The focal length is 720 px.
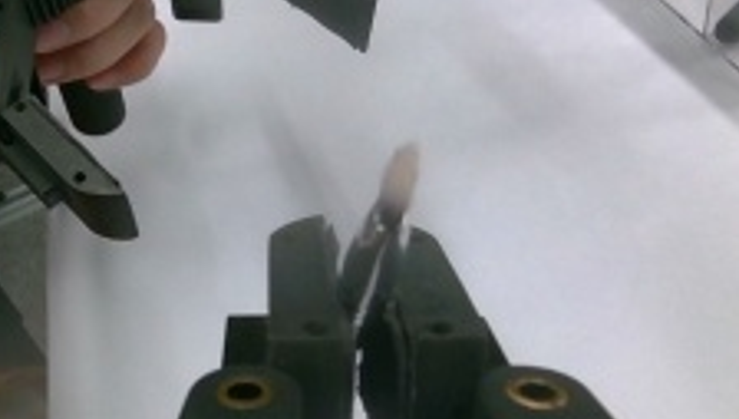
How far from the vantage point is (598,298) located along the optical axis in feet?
0.823

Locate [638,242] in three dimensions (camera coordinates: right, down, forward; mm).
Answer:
(92, 12, 261)

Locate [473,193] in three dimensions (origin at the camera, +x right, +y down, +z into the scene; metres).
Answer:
(0.040, -0.006, 0.291)

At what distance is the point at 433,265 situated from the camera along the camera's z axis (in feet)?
0.304

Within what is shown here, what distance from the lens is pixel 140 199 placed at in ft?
1.100

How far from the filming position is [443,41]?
35.1cm

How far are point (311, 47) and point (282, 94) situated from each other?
33 millimetres

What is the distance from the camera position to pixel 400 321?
0.265 feet

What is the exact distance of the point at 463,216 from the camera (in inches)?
11.21

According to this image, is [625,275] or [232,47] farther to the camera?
[232,47]

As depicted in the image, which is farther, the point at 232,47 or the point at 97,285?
the point at 232,47

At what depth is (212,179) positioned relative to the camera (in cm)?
33.1

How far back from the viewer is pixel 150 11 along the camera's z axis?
0.247m

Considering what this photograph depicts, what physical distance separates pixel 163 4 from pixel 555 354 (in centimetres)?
32.1

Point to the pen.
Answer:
(394, 189)

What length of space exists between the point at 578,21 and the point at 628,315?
15.0cm

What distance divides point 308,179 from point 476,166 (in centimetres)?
7.2

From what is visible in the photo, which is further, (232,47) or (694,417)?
(232,47)
